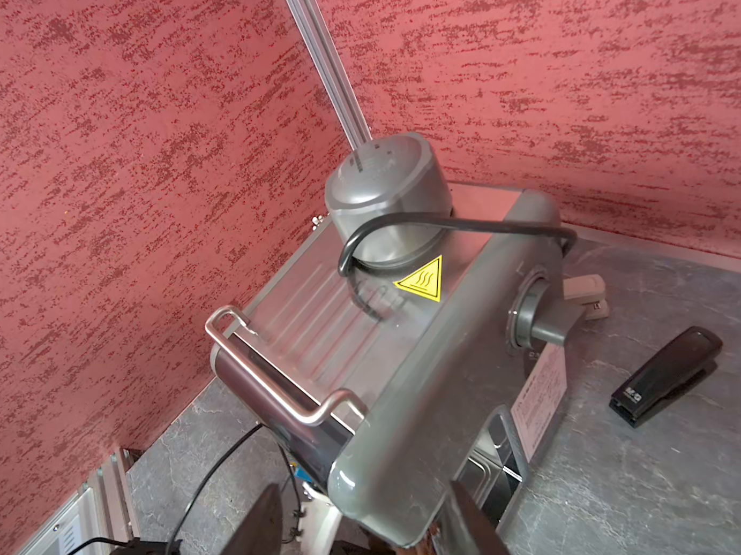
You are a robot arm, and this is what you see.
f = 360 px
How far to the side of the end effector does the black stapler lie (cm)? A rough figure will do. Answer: 30 centimetres right.
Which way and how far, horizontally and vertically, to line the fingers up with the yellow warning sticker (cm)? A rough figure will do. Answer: 4 centimetres right, 0 centimetres up.
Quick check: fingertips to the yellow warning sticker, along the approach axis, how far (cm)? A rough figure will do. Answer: 13 centimetres.
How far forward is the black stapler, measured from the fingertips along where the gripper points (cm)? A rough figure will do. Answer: 21 centimetres.
